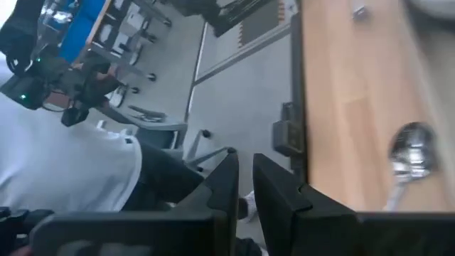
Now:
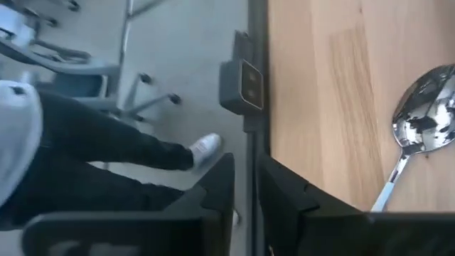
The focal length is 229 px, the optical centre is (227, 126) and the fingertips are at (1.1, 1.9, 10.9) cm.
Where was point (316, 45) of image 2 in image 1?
[338, 110]
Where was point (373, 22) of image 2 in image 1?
[376, 95]
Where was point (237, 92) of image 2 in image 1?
[285, 140]
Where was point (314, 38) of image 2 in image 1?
[337, 105]
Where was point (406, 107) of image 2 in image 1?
[395, 149]
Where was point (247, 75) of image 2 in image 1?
[290, 130]
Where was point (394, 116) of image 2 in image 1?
[389, 154]
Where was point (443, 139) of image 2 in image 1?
[423, 169]
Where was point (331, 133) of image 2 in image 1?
[350, 167]
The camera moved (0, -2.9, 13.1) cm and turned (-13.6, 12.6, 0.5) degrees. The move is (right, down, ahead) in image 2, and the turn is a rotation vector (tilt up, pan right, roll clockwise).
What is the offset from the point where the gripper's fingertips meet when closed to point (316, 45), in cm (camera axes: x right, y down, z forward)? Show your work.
Same point in image 1: (338, 110)
Lens distortion: small
Corrected for the turn = (338, 110) rotated by (13.6, -12.6, -0.5) degrees = (284, 56)
Disparity in x = 284 - 316 = -32 px
Pixels from centre = 284 - 227 = 57 px
Depth = (focal length * move right - pixels from centre * move ahead) / disparity = (229 * 0 - 57 * 13.1) / (-32) = (0 - 746.7) / (-32) = -746.7 / (-32) = 23.3 cm
Right of the camera: about 9.2 cm
Down from the camera: about -8.3 cm
Offset = (right, down, depth) - fingertips = (9.2, -8.3, 23.3) - (1.1, 1.9, 10.9) = (8.1, -10.2, 12.4) cm
Between the fingers? no
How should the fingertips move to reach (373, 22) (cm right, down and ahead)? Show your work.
Same point in image 1: (376, 95)
Lens distortion: small
Corrected for the turn = (376, 95) rotated by (13.6, -12.6, -0.5) degrees = (318, 42)
Disparity in x = 318 - 373 = -55 px
Pixels from centre = 318 - 227 = 91 px
Depth = (focal length * move right - pixels from centre * move ahead) / disparity = (229 * 0 - 91 * 13.1) / (-55) = (0 - 1192.1) / (-55) = -1192.1 / (-55) = 21.7 cm
Right of the camera: about 14.1 cm
Down from the camera: about -9.9 cm
Offset = (right, down, depth) - fingertips = (14.1, -9.9, 21.7) - (1.1, 1.9, 10.9) = (13.0, -11.8, 10.8) cm
Between the fingers? no
